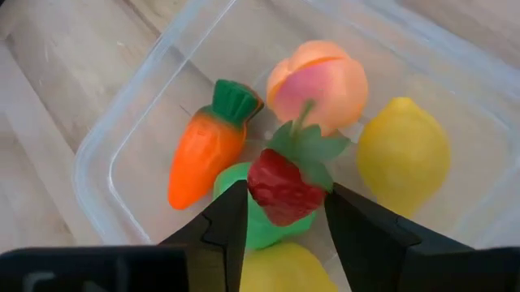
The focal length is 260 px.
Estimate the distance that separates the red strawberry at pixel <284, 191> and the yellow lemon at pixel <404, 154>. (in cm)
7.0 centimeters
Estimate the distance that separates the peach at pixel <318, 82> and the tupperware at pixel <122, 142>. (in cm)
18.0 centimeters
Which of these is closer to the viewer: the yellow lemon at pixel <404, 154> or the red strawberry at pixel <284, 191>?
the red strawberry
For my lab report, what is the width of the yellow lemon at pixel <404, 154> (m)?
0.046 meters
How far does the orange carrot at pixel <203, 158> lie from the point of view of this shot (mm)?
157 millimeters
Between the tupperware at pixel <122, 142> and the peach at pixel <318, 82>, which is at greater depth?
the tupperware
